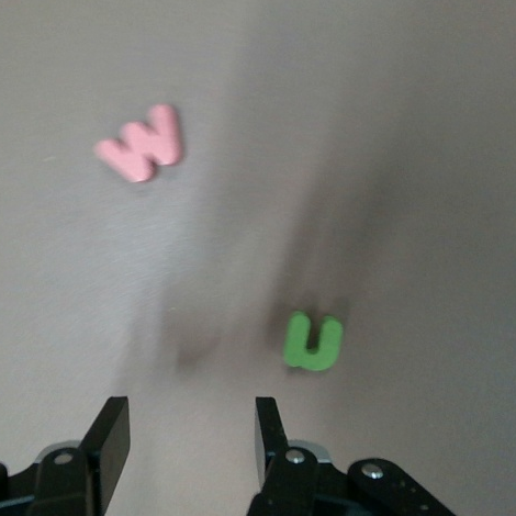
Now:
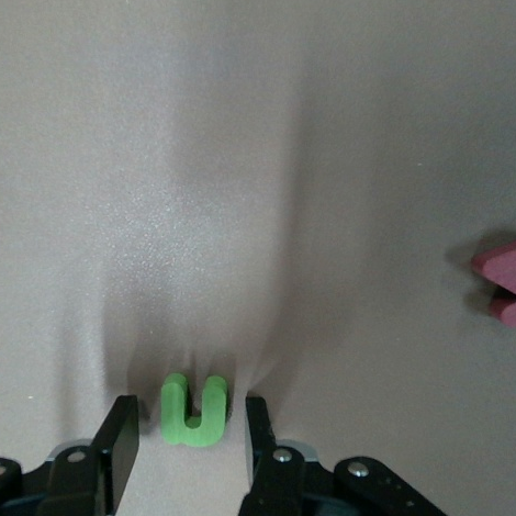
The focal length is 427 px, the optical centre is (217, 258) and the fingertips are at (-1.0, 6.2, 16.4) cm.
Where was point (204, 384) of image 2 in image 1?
[323, 320]
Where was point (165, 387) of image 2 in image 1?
[291, 319]
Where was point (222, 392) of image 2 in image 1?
[339, 327]
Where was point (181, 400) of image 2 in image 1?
[305, 330]
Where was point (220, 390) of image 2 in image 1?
[338, 325]
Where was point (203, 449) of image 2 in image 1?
[318, 373]
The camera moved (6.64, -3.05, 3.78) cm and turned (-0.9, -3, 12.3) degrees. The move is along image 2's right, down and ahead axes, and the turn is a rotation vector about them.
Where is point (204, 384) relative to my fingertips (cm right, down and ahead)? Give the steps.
In image 1: (323, 320)
Lens distortion: small
Corrected for the turn = (323, 320) rotated by (0.9, 3, -12.3) degrees = (357, 287)
Disparity in x = 357 - 204 = 153 px
Pixels from centre = 357 - 217 = 140 px
Depth = (focal length * move right - pixels from centre * move ahead) / disparity = (427 * 6.64 - 140 * 3.78) / 153 = (2835.28 - 529.2) / 153 = 2306.08 / 153 = 15.1 cm
Right of the camera = (x - centre x) * depth / focal length = (204 - 217) * 15.1 / 427 = -0.5 cm
Down from the camera = (y - centre y) * depth / focal length = (384 - 258) * 15.1 / 427 = 4.5 cm
Offset = (right, down, depth) - fingertips = (-0.5, 4.5, 15.1) - (-1.0, 6.2, 16.4) = (0.5, -1.7, -1.3) cm
Would closing now pinch that exact spot? no
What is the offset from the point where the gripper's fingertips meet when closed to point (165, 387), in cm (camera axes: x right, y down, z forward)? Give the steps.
In image 1: (291, 319)
Lens distortion: small
Corrected for the turn = (291, 319) rotated by (0.9, 3, -12.3) degrees = (325, 293)
Disparity in x = 325 - 165 = 160 px
Pixels from centre = 325 - 217 = 108 px
Depth = (focal length * move right - pixels from centre * move ahead) / disparity = (427 * 6.64 - 108 * 3.78) / 160 = (2835.28 - 408.24) / 160 = 2427.04 / 160 = 15.2 cm
Right of the camera = (x - centre x) * depth / focal length = (165 - 217) * 15.2 / 427 = -1.9 cm
Down from the camera = (y - centre y) * depth / focal length = (387 - 258) * 15.2 / 427 = 4.6 cm
Offset = (right, down, depth) - fingertips = (-1.9, 4.6, 15.2) - (-1.0, 6.2, 16.4) = (-0.9, -1.6, -1.2) cm
Would closing now pinch that exact spot? maybe
